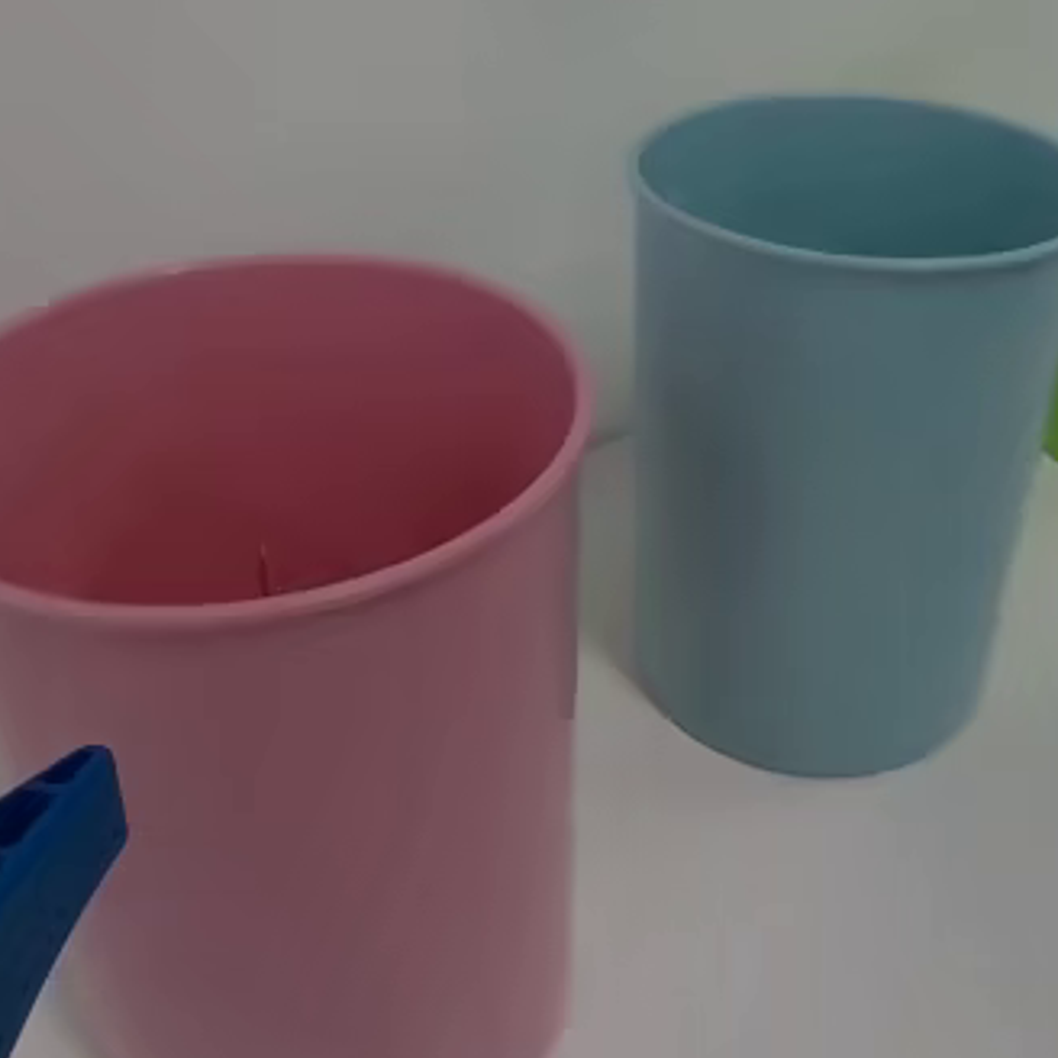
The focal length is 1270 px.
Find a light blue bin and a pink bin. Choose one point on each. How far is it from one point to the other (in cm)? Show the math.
Light blue bin: at (843, 475), depth ≈ 42.0 cm
Pink bin: at (298, 801), depth ≈ 27.4 cm
Gap across the image ≈ 15.8 cm
Depth gap = 42.0 - 27.4 = 14.6 cm
Distance = sqrt(gap across the image^2 + depth gap^2) = sqrt(15.8^2 + 14.6^2) = 21.5 cm
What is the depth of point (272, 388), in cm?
38.9
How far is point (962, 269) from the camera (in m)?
0.377
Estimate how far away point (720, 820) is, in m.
0.483
